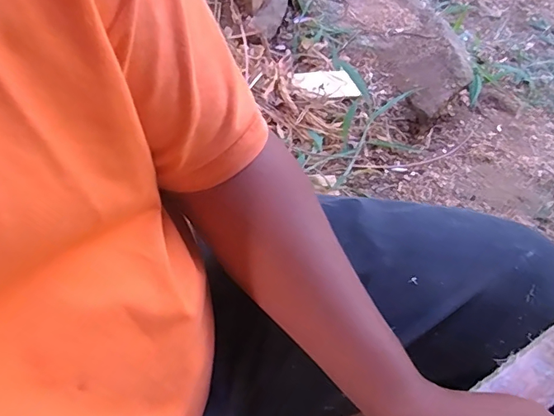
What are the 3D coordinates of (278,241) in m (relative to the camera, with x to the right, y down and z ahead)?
(0.002, 0.022, 0.315)

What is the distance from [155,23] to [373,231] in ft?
0.81

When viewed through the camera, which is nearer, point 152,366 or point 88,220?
point 88,220

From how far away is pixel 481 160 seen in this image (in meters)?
0.88

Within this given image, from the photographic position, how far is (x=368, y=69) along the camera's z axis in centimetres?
83.9

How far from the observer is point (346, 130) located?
78.4cm

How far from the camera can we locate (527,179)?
90.9 centimetres

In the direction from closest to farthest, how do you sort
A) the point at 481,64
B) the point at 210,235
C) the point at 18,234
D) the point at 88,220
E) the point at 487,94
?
the point at 18,234, the point at 88,220, the point at 210,235, the point at 487,94, the point at 481,64

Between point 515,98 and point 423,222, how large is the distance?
856mm

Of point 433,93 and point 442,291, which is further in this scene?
point 433,93

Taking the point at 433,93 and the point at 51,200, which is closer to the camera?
the point at 51,200

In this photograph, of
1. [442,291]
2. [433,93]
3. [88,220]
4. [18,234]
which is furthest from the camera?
[433,93]

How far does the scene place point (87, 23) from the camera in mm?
190

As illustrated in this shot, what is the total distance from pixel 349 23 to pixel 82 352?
30.57 inches

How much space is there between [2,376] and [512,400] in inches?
11.63

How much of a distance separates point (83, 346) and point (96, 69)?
0.456 feet

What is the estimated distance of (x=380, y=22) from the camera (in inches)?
33.88

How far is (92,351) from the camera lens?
25.1 cm

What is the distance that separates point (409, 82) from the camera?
829mm

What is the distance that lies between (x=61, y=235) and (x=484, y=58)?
1184 mm

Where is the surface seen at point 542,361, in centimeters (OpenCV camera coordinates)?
(20.3, 11.6, 33.9)

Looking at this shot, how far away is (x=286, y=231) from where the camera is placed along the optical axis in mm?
316

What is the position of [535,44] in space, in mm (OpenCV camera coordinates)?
(707, -447, 1221)
